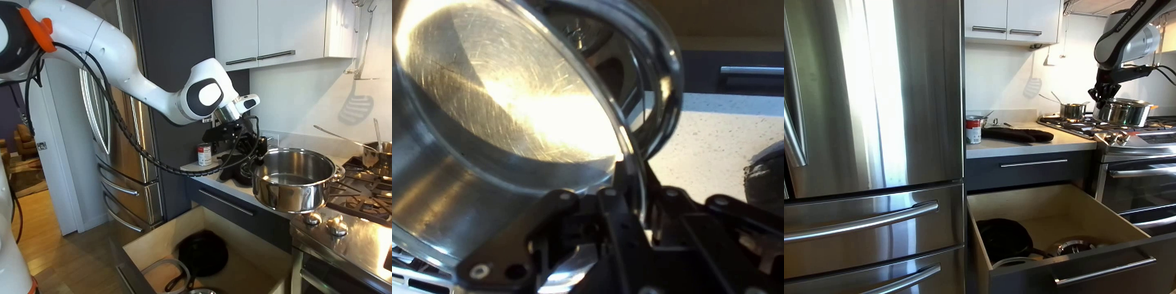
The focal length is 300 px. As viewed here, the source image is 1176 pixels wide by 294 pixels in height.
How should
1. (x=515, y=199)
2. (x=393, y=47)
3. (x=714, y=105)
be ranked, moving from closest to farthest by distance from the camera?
(x=393, y=47)
(x=515, y=199)
(x=714, y=105)

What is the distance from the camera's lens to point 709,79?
0.38m

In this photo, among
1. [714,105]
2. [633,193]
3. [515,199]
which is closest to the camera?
[633,193]

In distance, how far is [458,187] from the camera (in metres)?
0.26

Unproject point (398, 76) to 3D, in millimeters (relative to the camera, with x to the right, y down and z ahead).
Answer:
(-151, -56, 232)

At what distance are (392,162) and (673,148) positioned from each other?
300 mm

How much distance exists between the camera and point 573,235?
120 mm

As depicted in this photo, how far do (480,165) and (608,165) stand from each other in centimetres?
12.1

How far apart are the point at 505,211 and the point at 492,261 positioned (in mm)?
182

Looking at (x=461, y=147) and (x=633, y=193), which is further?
(x=461, y=147)

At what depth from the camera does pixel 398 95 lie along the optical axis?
0.24 meters

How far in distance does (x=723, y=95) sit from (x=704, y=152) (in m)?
0.07

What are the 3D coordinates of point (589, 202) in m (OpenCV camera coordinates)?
(0.001, 0.023, 0.123)

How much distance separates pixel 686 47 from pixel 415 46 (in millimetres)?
560

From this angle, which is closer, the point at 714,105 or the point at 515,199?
the point at 515,199

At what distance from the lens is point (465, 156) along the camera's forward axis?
26.8cm

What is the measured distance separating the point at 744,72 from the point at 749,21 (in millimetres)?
363

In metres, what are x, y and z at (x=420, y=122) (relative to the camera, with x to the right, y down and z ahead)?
(-0.145, -0.021, 0.253)

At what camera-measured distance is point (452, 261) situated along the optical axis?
9.35 inches

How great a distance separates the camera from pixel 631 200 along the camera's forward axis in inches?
4.90

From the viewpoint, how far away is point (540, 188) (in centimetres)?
26.5

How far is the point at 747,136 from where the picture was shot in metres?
0.34

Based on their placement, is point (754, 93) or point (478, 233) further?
point (754, 93)
